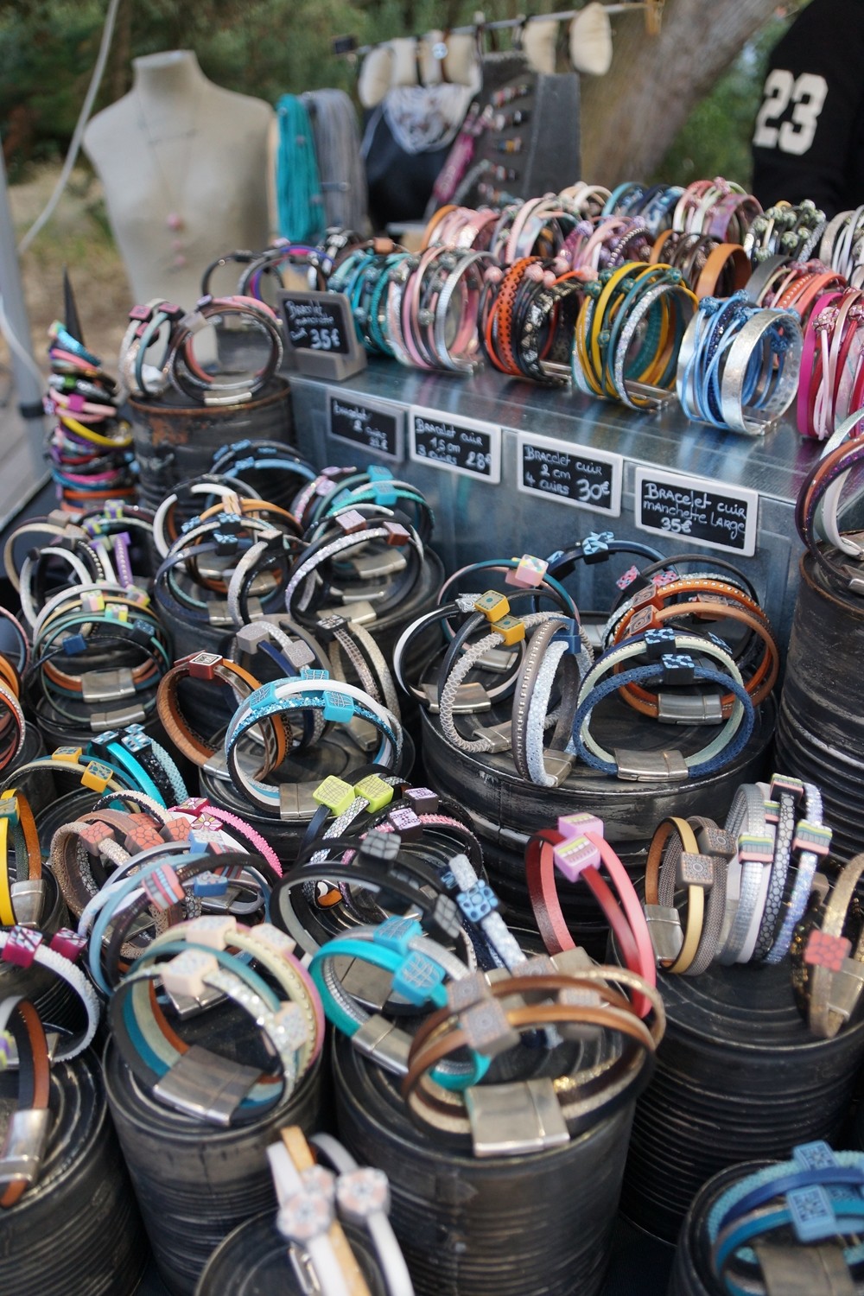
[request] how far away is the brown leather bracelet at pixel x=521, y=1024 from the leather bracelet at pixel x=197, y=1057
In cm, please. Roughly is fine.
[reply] around 11 cm
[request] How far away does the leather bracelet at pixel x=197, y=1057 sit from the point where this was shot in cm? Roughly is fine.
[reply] around 42 cm
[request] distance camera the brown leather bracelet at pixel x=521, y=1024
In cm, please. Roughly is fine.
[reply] around 38 cm
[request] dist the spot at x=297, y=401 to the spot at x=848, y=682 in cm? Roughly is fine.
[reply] around 33 cm
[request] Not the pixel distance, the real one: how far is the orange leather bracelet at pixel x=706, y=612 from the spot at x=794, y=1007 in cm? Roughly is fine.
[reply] around 13 cm
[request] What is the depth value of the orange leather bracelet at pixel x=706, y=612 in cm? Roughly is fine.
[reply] around 46 cm
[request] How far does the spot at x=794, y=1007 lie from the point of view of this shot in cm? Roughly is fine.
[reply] around 43 cm
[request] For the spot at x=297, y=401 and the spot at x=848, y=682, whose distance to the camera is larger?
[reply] the spot at x=297, y=401
